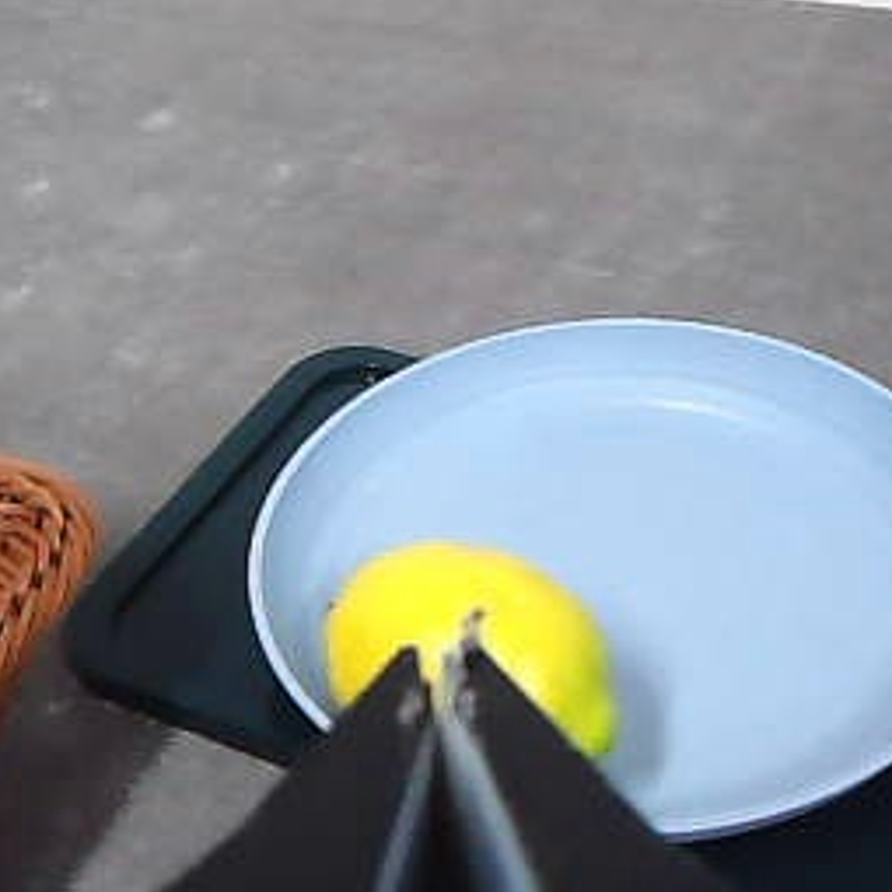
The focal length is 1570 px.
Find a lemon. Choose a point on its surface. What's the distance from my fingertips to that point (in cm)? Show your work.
Where the fingertips would meet: pixel (453, 762), depth ≈ 12.3 cm
Lemon: pixel (522, 627), depth ≈ 36.3 cm
Ahead = object depth − fingertip depth = 36.3 − 12.3 = 24.0 cm
Right of the fingertips ≈ 1.8 cm
Down from the fingertips ≈ 2.7 cm
Straight-line distance = √(ahead² + right² + down²) = √(24.0² + 1.8² + 2.7²) = 24.2 cm
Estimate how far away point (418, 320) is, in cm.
57.1
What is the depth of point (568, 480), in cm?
47.3
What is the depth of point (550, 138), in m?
0.673
